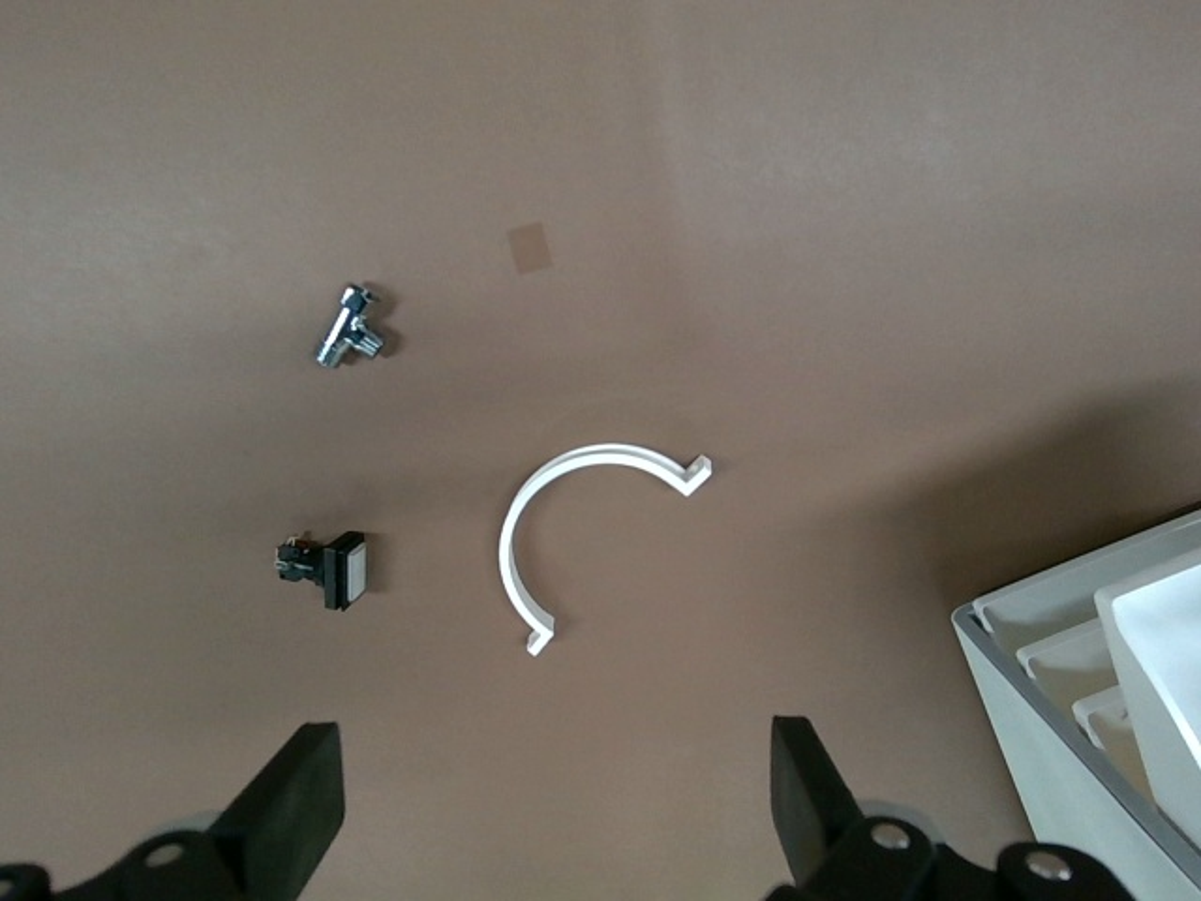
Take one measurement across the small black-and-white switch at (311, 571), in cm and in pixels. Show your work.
Real span ≈ 6.4 cm
Endpoints: (278, 571), (366, 571)
Apparent span = 366 - 278 = 88 px
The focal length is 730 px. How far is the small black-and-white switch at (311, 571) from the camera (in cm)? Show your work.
Depth = focal length * real span / apparent span = 730 * 6.4 / 88 = 53.1 cm
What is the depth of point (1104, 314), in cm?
50.0
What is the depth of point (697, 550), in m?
0.551
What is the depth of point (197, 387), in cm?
50.9
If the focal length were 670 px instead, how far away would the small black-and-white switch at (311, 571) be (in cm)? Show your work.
Depth = focal length * real span / apparent span = 670 * 6.4 / 88 = 48.7 cm
